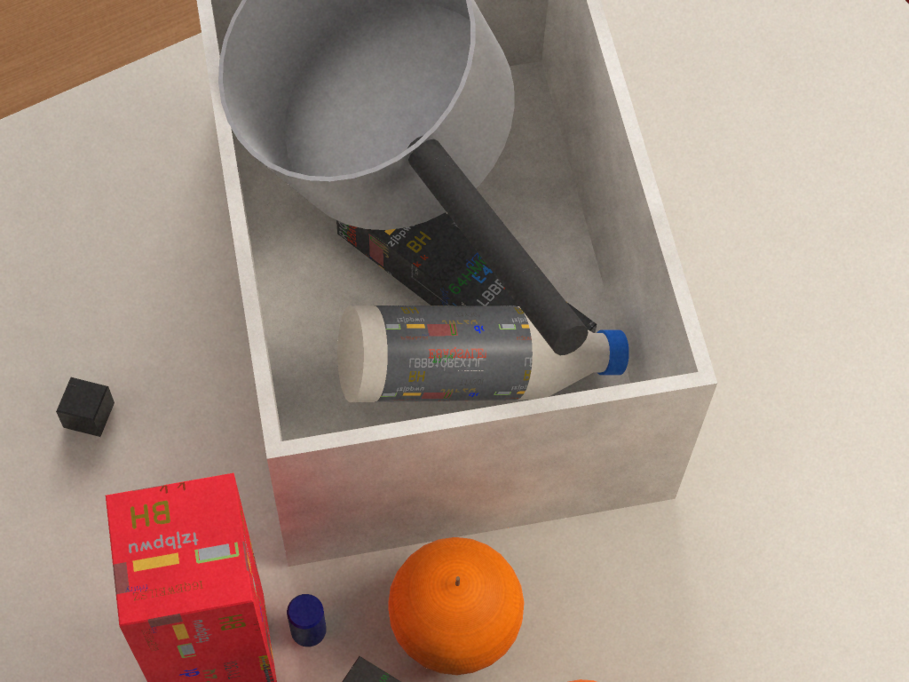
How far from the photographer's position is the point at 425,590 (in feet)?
3.14

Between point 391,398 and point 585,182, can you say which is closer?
point 391,398

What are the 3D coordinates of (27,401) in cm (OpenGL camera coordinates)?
(-29.1, -4.1, -109.3)

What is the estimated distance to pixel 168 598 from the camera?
827 mm

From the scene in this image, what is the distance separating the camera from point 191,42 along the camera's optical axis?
4.077 ft

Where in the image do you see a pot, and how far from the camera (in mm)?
(369, 110), 1076 mm

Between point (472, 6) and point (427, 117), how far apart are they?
111 millimetres

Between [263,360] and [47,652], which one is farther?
[47,652]

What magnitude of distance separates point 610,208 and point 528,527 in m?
0.22

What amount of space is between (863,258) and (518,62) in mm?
300

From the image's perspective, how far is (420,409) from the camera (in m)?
1.09

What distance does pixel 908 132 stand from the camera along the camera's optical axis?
1216 millimetres

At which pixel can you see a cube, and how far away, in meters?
[85,407], 1.062 meters

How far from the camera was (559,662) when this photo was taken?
39.92 inches

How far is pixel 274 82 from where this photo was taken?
107.7 cm

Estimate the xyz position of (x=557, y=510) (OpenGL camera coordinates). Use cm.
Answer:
(6.7, -11.0, -104.6)

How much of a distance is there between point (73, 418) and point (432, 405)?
0.24 m

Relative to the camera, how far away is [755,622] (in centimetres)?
102.9

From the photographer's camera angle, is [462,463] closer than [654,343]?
Yes
